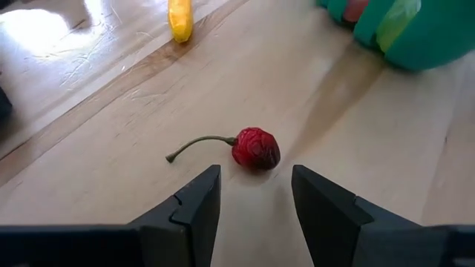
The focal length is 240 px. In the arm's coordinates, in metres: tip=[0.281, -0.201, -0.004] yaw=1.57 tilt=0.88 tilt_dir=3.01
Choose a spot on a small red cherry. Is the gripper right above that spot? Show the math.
Small red cherry: pixel (255, 148)
Spot straight below the gripper: (255, 185)
Offset right in the picture: about -0.003 m
Offset up in the picture: about 0.012 m
Picture right, in the arm's axes = (cos(yaw), sin(yaw)) = (cos(1.57), sin(1.57)) = (0.001, 1.000)
Picture up, in the arm's axes = (-sin(yaw), cos(yaw)) = (-1.000, 0.001)
Move = offset right * picture right + offset up * picture up = -0.003 * (0.001, 1.000) + 0.012 * (-1.000, 0.001) = (-0.012, -0.003) m
Goal = tip + move = (0.281, -0.201) + (-0.012, -0.003) = (0.269, -0.204) m
Distance to move = sqrt((-0.012)^2 + (-0.003)^2) = 0.012 m
Lined up (within 0.02 m)? 0.012 < 0.02, so yes
